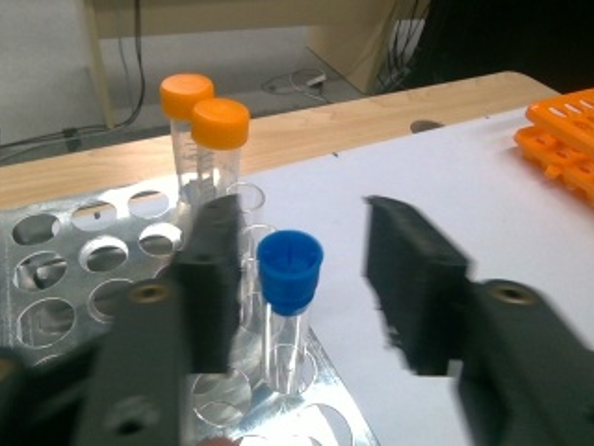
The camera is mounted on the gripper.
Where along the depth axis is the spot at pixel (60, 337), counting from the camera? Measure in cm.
12.9 centimeters
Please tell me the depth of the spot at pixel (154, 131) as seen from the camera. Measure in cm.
151.6 centimeters
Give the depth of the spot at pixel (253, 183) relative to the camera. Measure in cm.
31.3 centimeters
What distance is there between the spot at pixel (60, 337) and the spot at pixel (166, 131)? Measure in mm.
1510 millimeters
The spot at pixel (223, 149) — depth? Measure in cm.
14.1 centimeters
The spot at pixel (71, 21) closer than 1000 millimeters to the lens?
nope
